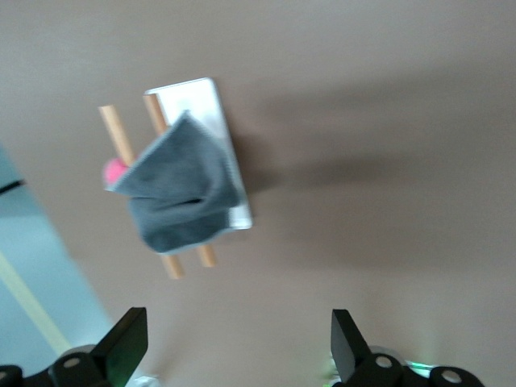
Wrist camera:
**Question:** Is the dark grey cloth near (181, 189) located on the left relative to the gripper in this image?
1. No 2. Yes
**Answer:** 2

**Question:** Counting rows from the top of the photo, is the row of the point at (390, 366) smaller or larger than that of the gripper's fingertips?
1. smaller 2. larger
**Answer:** 2

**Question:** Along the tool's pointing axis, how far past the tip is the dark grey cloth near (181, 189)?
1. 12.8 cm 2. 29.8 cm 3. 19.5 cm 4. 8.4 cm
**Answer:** 3

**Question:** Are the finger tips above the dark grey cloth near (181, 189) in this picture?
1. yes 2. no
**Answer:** 2

